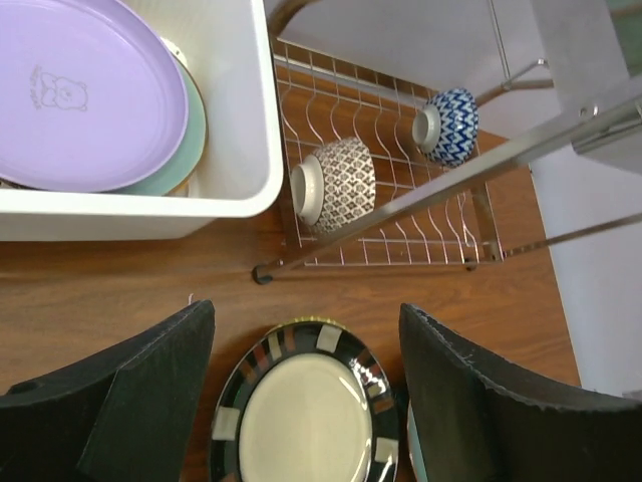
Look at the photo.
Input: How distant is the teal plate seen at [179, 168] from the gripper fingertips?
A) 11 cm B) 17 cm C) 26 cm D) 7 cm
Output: C) 26 cm
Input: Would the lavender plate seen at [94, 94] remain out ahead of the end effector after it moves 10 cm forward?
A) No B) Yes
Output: B) Yes
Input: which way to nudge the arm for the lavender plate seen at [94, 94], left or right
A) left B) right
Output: A) left
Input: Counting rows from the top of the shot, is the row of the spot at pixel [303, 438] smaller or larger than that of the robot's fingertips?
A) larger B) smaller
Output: A) larger
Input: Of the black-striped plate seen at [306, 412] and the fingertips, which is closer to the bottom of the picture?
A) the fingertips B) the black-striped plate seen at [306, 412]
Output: B) the black-striped plate seen at [306, 412]
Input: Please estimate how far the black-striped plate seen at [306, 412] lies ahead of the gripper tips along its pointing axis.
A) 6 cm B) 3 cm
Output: A) 6 cm
